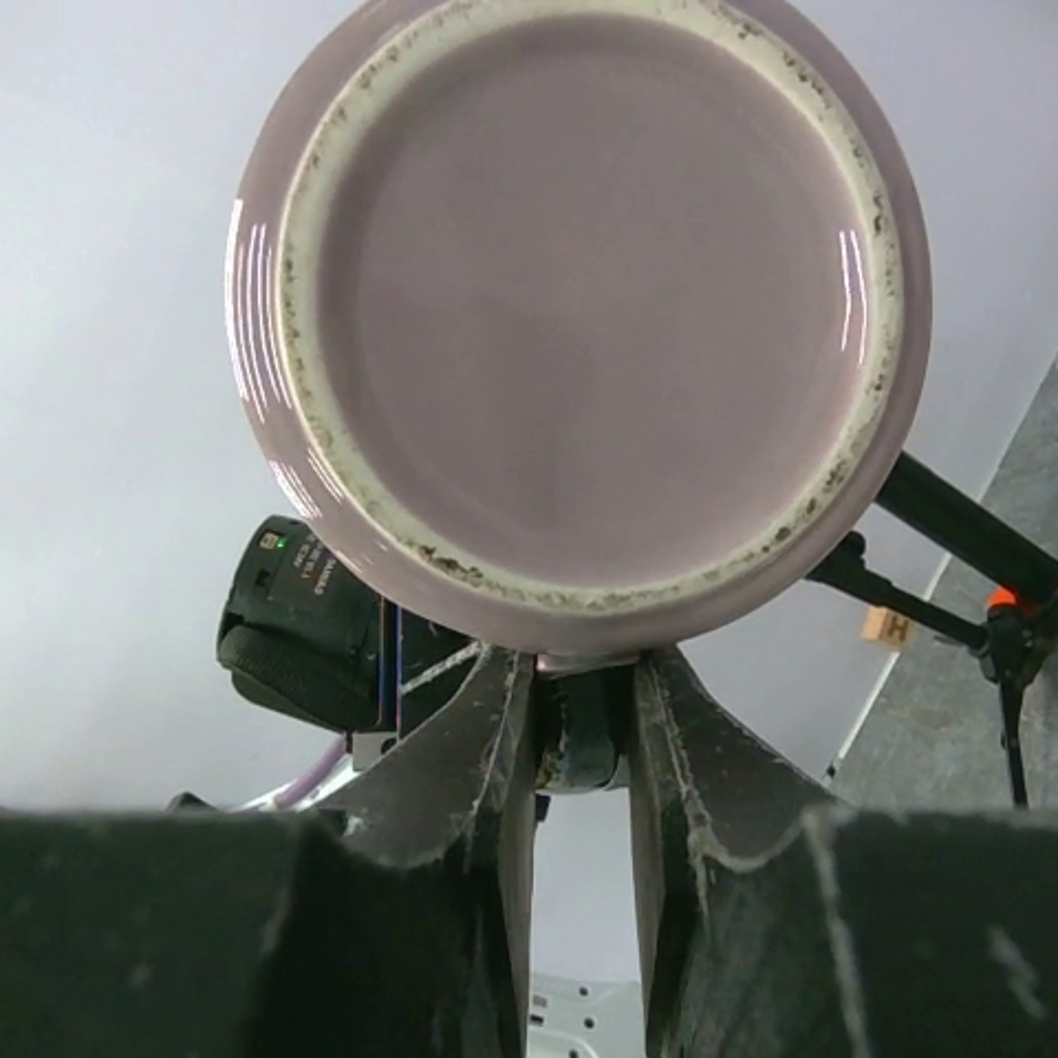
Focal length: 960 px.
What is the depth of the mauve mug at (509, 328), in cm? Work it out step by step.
Actual size ≈ 8.0 cm
Edges: (230, 328), (929, 328)
Size in the image = 929 − 230 = 699 px
Distance = focal length × actual size ÷ size in the image = 960 × 8.0 ÷ 699 = 11.0 cm
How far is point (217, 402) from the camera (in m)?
0.735
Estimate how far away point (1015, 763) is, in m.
0.552
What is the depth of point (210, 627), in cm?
77.2
